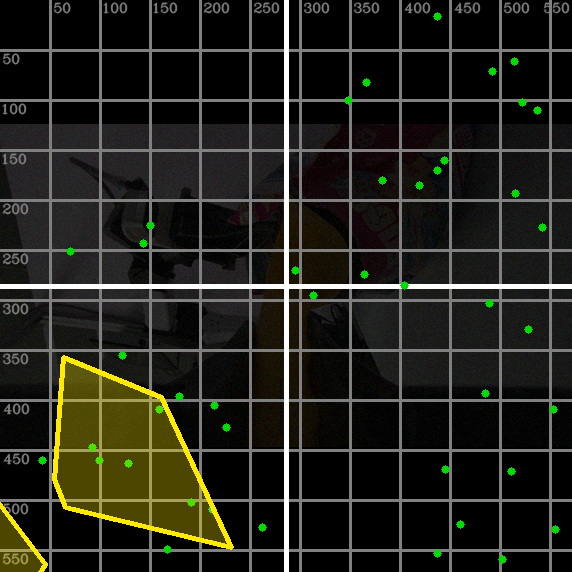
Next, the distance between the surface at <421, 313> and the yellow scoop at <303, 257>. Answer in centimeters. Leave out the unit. 35.9
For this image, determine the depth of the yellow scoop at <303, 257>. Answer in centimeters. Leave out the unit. 16.5
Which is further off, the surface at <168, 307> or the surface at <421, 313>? surface at <168, 307>
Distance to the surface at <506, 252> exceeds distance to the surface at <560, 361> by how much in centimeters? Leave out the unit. 7.0
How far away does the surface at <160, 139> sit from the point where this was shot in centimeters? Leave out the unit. 81.4
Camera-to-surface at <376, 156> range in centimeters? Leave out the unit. 34.6
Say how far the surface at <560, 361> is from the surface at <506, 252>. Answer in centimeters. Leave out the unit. 11.8
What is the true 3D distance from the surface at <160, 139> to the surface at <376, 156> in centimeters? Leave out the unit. 67.6
